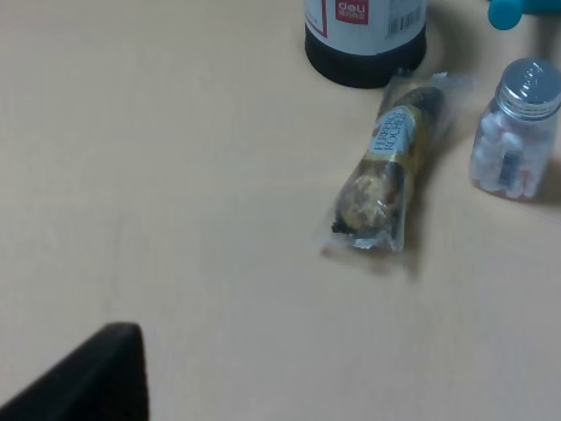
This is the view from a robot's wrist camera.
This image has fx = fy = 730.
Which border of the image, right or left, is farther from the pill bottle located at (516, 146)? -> Left
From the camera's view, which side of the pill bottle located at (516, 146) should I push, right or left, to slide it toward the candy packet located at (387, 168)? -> Right
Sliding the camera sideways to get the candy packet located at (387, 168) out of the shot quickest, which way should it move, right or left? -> Left
